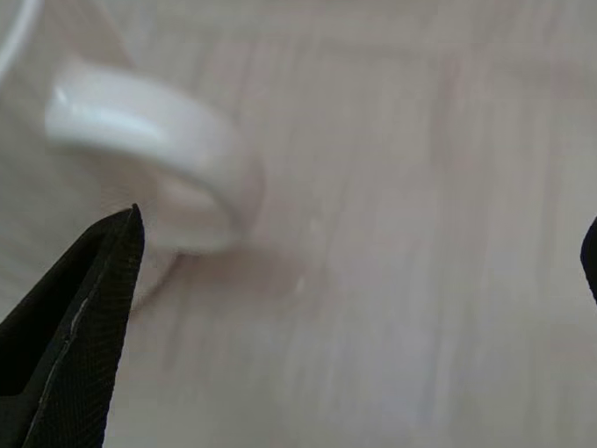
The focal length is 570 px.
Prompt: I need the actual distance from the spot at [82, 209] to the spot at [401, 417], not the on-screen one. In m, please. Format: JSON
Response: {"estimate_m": 0.101}

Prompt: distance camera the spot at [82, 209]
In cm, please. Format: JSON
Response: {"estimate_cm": 14.1}

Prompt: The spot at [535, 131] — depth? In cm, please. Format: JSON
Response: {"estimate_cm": 18.4}

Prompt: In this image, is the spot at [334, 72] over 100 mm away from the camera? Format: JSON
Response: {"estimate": true}

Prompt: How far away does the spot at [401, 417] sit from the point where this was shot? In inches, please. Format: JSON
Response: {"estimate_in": 6.1}

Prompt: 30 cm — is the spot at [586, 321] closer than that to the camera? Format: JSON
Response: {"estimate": true}

